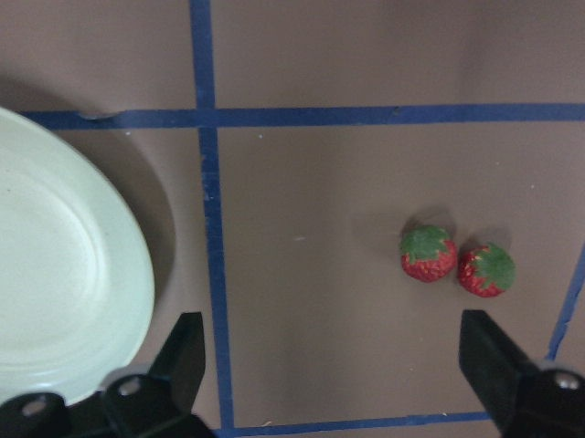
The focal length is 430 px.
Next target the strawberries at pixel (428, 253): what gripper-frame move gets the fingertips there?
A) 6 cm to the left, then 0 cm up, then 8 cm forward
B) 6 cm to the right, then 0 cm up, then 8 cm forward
B
